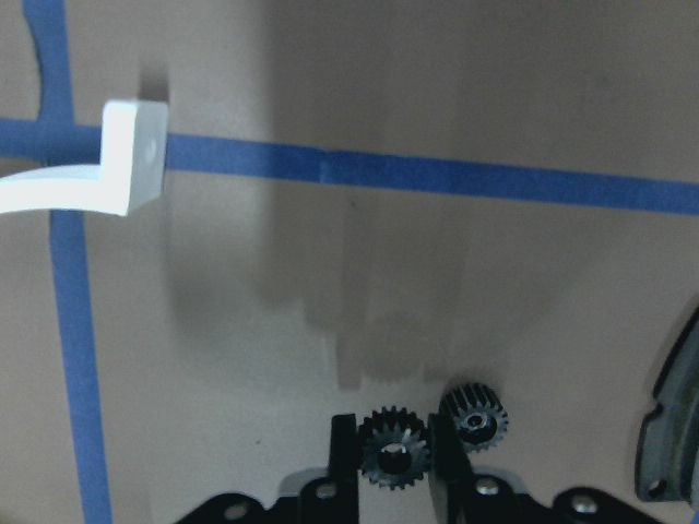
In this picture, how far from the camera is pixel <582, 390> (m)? roughly 0.18 metres
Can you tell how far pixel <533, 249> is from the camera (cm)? roughly 16 centimetres
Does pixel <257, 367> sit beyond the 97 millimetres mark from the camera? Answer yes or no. yes
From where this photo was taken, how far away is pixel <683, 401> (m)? roughly 0.18 metres
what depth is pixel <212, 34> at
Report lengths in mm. roughly 128 millimetres
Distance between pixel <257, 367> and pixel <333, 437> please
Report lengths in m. roughly 0.04 metres
